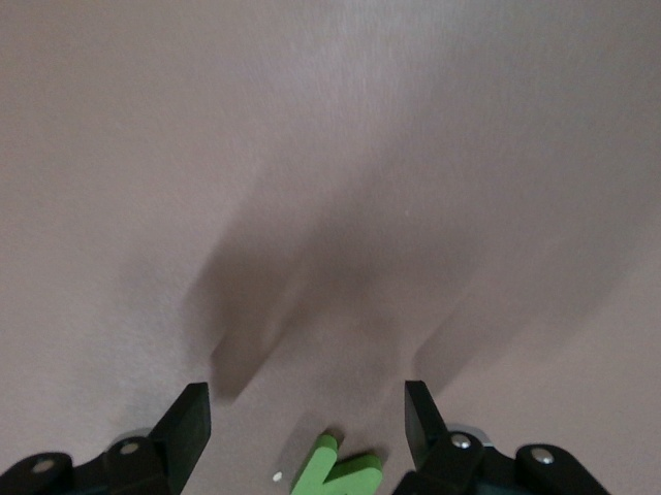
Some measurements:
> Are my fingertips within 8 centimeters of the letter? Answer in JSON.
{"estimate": true}
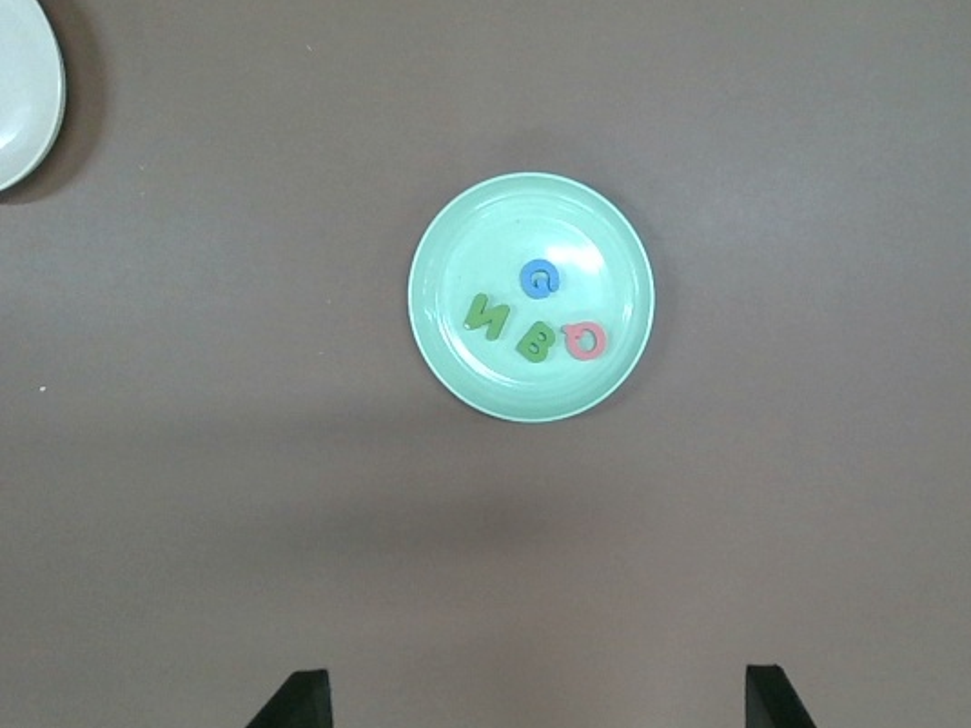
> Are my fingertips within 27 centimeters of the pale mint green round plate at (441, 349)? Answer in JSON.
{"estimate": false}
